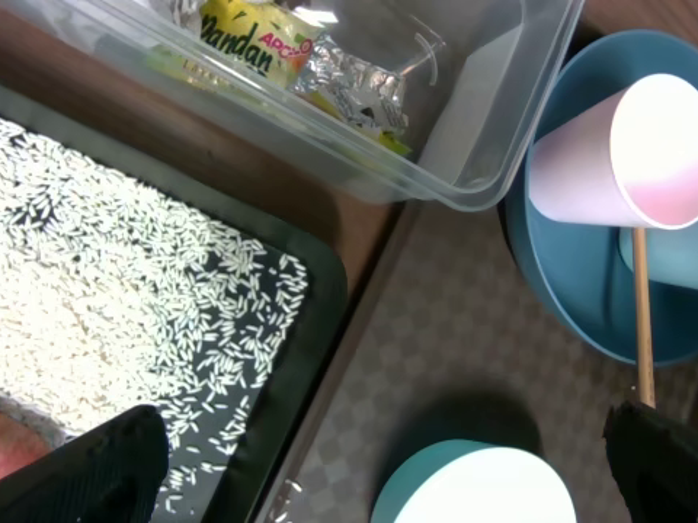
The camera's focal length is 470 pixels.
From the viewpoint of this photo, the surface at [166, 337] is 237 mm away.
The z-distance from the camera to the surface at [573, 472] is 310 mm.
The surface at [21, 343] appears at a camera distance of 218 mm.
The camera is separated from the surface at [61, 384] by 222 mm.
Between the surface at [230, 394] and the surface at [505, 247], the greater distance from the camera belongs to the surface at [505, 247].
Along the camera's viewing axis, the surface at [390, 333] is 271 mm out.
In the real scene, the surface at [505, 247] and the surface at [573, 472] are separated by 163 mm, point to point.
